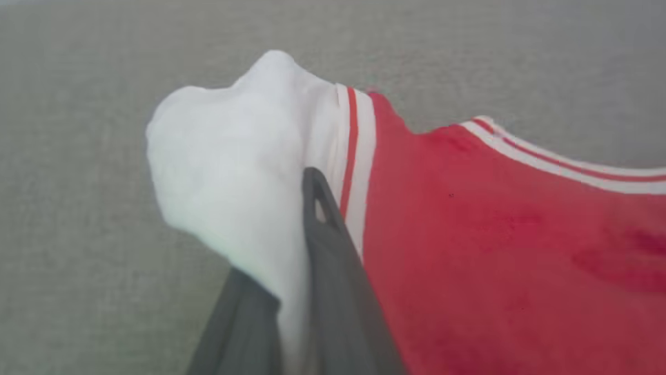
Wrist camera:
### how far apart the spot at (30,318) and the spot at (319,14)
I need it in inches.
Estimated: 9.2 inches.

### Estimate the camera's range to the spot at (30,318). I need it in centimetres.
Estimated at 14.4 centimetres.

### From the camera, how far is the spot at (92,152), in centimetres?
17.6 centimetres from the camera.

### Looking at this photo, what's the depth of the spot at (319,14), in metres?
It's 0.227 metres away.

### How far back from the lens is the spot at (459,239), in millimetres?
The spot at (459,239) sits about 161 millimetres away.

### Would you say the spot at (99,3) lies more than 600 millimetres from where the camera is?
no

